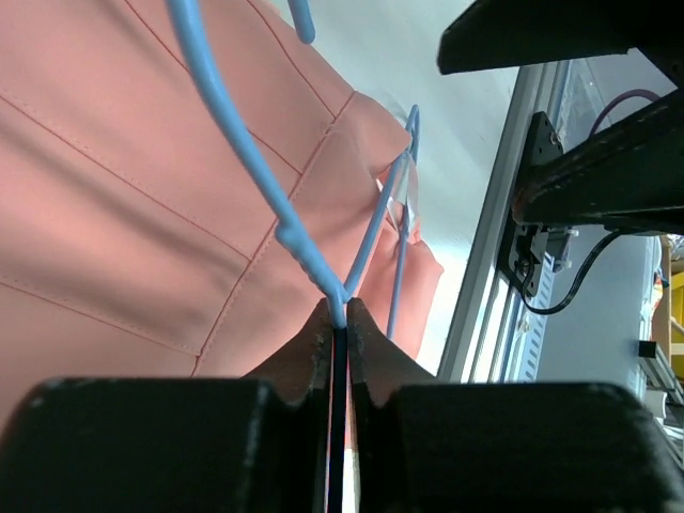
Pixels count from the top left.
When the surface at (509,79) and the surface at (417,367) are compared by distance to the camera, the closer is the surface at (417,367).
The surface at (296,322) appears at a camera distance of 21.3cm.
Looking through the camera, the surface at (305,332) is about 10.9cm away.
The surface at (195,347) is at a depth of 18.1cm.
Of the surface at (423,221) and the surface at (215,36), the one with the larger depth is the surface at (423,221).
Measured in 3D, the distance from the surface at (423,221) to the surface at (195,347) is 19.1cm.
